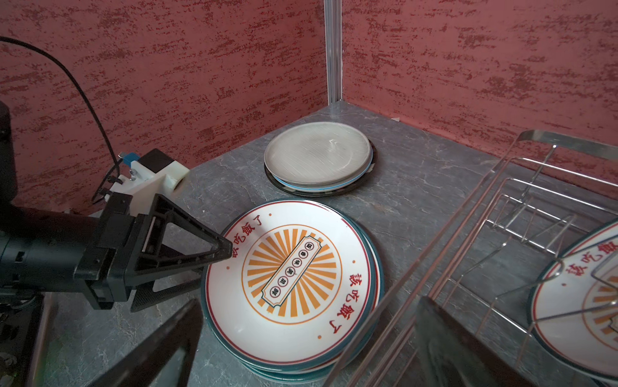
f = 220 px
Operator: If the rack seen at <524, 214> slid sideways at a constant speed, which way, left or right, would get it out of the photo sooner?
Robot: right
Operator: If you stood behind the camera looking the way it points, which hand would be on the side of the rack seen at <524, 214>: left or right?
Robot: right
